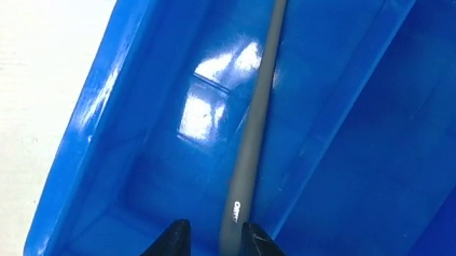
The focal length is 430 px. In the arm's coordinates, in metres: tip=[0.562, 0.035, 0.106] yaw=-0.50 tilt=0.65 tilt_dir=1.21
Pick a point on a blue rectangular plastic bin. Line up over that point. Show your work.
Blue rectangular plastic bin: at (414, 178)
Going straight down, the gripper lands at: (232, 175)
Gap right in the picture ≈ 0.099 m
Gap up in the picture ≈ 0.000 m
Picture right, in the arm's axes = (cos(yaw), sin(yaw)) = (cos(-0.50), sin(-0.50)) = (0.878, -0.479)
Picture up, in the arm's axes = (-sin(yaw), cos(yaw)) = (0.479, 0.878)
Move = gap right × picture right + gap up × picture up = 0.099 × (0.878, -0.479) + 0.000 × (0.479, 0.878) = (0.087, -0.047) m
Target = tip + move = (0.562, 0.035) + (0.087, -0.047) = (0.649, -0.012) m
Length of the move = √(0.087² + (-0.047)²) = 0.099 m
Lined up already (within 0.02 m)? 0.099 ≥ 0.02, so no
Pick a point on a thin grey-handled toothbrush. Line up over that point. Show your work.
Thin grey-handled toothbrush: at (239, 199)
Going straight down, the gripper lands at: (232, 175)
Gap right in the picture ≈ 0.004 m
Gap up in the picture ≈ -0.012 m
Picture right, in the arm's axes = (cos(yaw), sin(yaw)) = (cos(-0.50), sin(-0.50)) = (0.878, -0.479)
Picture up, in the arm's axes = (-sin(yaw), cos(yaw)) = (0.479, 0.878)
Move = gap right × picture right + gap up × picture up = 0.004 × (0.878, -0.479) + (-0.012) × (0.479, 0.878) = (-0.002, -0.012) m
Target = tip + move = (0.562, 0.035) + (-0.002, -0.012) = (0.560, 0.023) m
Length of the move = √((-0.002)² + (-0.012)²) = 0.012 m
Lined up already (within 0.02 m)? 0.012 < 0.02, so yes
